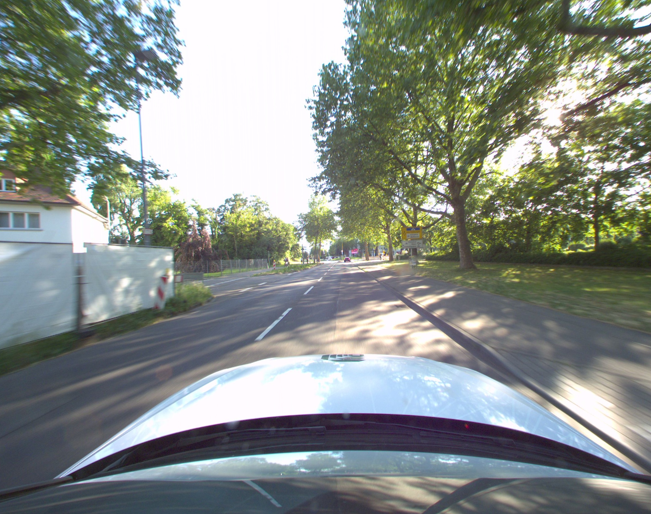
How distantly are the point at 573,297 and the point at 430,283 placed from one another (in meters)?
6.02

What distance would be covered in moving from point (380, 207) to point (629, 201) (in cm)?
2077

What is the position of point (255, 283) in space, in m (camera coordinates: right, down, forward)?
(-4.51, 1.73, 17.25)

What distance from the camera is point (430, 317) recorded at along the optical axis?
6.37 metres

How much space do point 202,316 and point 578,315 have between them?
30.0 feet

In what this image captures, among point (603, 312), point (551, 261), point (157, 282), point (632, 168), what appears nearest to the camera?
point (603, 312)

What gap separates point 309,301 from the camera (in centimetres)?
875

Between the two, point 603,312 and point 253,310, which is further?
point 253,310

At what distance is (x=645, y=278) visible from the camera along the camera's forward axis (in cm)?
984

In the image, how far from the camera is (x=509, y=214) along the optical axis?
2866 cm

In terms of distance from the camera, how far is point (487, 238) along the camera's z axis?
3135 cm

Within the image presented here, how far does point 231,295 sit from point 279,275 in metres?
12.5

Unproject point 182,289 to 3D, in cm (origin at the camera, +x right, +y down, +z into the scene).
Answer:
(-531, 120, 1007)

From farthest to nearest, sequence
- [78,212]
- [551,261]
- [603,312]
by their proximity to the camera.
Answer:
1. [78,212]
2. [551,261]
3. [603,312]

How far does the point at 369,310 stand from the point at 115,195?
209ft

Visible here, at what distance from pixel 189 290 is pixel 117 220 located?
217ft

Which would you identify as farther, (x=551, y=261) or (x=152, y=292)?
(x=551, y=261)

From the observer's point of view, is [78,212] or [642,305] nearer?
[642,305]

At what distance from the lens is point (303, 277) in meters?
21.3

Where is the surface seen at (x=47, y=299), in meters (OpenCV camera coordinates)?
(-5.26, 0.79, 5.25)

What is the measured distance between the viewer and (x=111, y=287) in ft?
21.9

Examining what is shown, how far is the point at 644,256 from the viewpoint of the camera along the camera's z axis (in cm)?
1319

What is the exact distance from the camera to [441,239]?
43302 millimetres
